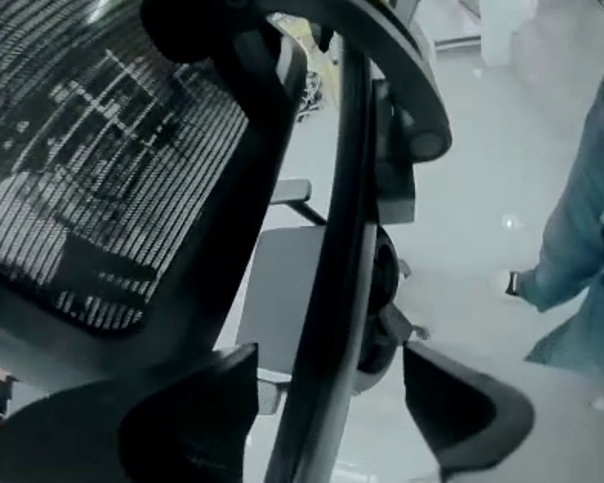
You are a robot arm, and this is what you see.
Point (506, 46) is how far from the camera? Give it in cm. Roughly is fine.

108

Point (521, 71) is how far from the camera? Give it in cm. Roughly is fine.

106

Point (537, 174) is how far from the camera? Give it in cm. Roughly is fine.

83

Point (457, 200) is how far from the camera? Give it in cm. Roughly is fine.

101

Point (506, 105) is how far from the camera? Give it in cm. Roughly is fine.

105

Point (523, 373) is how far from the camera? Give it in cm. Roughly is fine.

62

What's the straight distance from point (506, 105) over to point (537, 174)? Give it in cm. Roughly is fine.

61

